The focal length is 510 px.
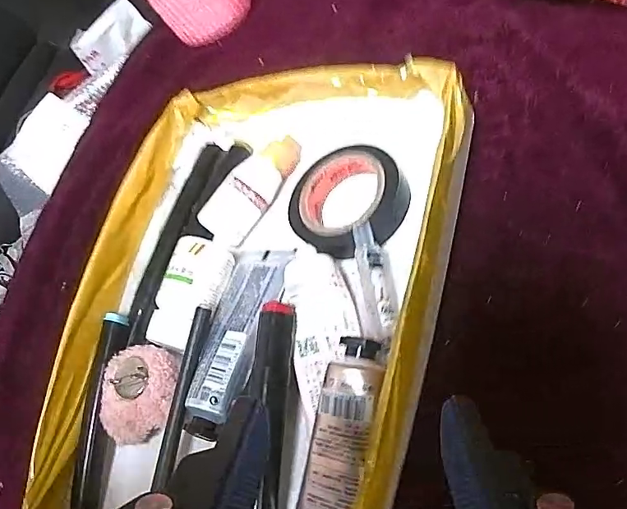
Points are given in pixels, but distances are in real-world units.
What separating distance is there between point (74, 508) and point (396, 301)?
8.30 inches

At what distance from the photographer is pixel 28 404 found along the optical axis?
1.029ft

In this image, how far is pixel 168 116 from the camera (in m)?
0.31

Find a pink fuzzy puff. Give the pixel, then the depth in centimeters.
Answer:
(136, 389), 24.1 centimeters

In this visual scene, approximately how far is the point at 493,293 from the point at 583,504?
100 mm

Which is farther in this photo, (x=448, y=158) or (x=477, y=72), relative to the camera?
(x=477, y=72)

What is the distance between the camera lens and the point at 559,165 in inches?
9.00

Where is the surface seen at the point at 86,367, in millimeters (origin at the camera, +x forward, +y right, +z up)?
(265, -131, -63)

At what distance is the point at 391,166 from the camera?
0.24m

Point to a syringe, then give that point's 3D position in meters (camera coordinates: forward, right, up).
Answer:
[374,265], at (0.218, 0.026, -0.005)

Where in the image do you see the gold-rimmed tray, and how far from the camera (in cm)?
(444, 167), 20.4 cm

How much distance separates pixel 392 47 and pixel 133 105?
0.24 meters

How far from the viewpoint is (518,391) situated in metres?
0.19

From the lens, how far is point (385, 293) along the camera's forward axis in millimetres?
216

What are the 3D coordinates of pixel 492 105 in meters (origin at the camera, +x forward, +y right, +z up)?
(0.262, 0.099, 0.084)

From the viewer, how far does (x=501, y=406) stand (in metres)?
0.19

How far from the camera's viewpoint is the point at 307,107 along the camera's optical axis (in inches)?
10.99

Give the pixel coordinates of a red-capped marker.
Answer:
(267, 463)

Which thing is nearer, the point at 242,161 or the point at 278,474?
the point at 278,474

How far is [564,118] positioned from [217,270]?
0.20 meters

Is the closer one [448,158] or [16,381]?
[448,158]
